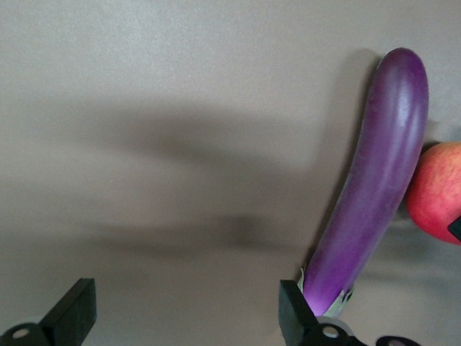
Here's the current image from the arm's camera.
the purple eggplant at pixel <391, 141> span across: 1.6 in
length (the purple eggplant at pixel <391, 141>): 7.6 in
